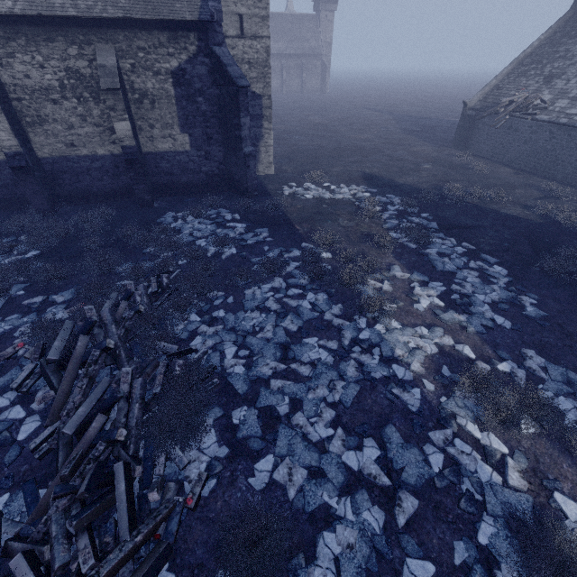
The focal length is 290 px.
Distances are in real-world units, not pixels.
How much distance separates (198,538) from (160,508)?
0.74 meters

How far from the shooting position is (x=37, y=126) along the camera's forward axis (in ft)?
39.7

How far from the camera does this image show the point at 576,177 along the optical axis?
16.4m

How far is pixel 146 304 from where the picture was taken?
25.6ft

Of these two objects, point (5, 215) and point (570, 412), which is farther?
point (5, 215)

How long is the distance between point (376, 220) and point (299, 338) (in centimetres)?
792

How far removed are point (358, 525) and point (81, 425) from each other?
518 centimetres

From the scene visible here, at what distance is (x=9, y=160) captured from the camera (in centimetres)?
1169

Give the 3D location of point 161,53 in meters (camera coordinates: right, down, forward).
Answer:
(-5.18, -9.60, 11.79)

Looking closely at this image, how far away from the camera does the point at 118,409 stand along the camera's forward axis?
218 inches

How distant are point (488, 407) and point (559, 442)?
4.43ft

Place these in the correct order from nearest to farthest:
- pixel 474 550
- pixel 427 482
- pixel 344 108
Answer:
pixel 474 550, pixel 427 482, pixel 344 108

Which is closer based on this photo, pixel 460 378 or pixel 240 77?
pixel 460 378

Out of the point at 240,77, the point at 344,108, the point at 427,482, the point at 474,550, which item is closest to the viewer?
the point at 474,550

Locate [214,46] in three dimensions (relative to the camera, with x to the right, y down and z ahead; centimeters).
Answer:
(-310, -1008, 1202)

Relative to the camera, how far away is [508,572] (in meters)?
3.93

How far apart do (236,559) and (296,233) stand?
10068 mm

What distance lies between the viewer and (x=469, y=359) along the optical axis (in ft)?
22.7

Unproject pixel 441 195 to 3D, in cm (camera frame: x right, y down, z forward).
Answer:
(816, -498, 1541)

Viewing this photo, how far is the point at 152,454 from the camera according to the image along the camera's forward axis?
4816 mm

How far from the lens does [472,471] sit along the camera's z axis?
16.2ft

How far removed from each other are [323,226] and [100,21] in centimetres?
1138

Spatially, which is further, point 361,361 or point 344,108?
point 344,108
